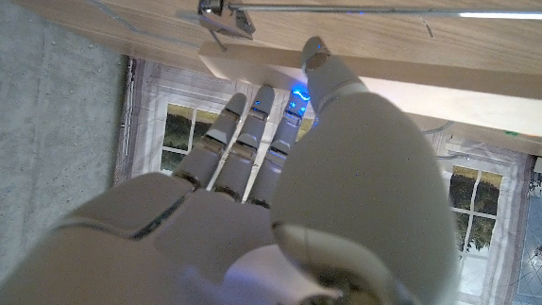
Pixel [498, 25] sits 14.5 centimetres from the camera.
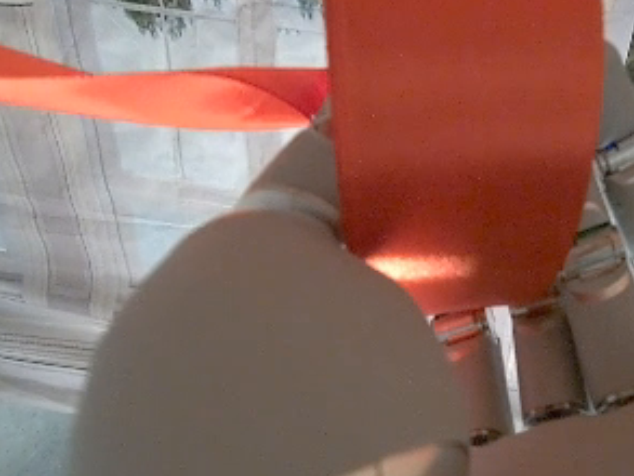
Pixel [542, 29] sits 7.2 centimetres from the camera.
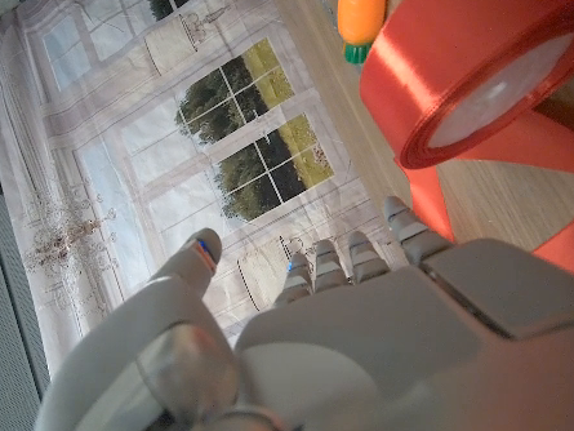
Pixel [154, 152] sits 67.3 centimetres from the camera.
